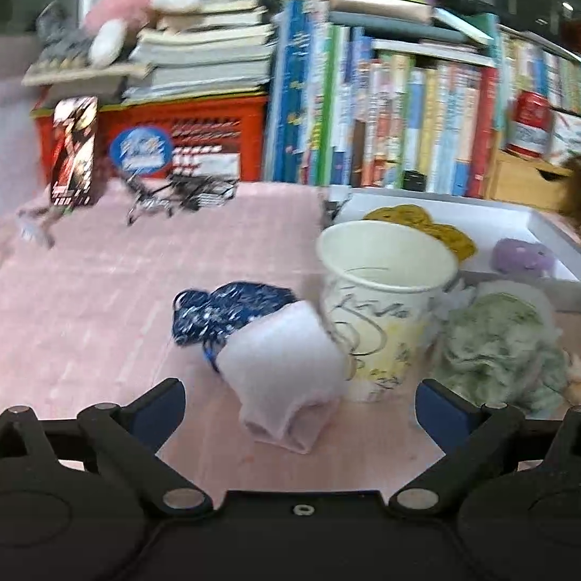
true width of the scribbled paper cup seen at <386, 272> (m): 0.060
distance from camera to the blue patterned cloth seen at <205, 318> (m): 0.254
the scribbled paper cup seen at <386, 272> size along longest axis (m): 0.101
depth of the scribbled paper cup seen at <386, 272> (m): 0.243
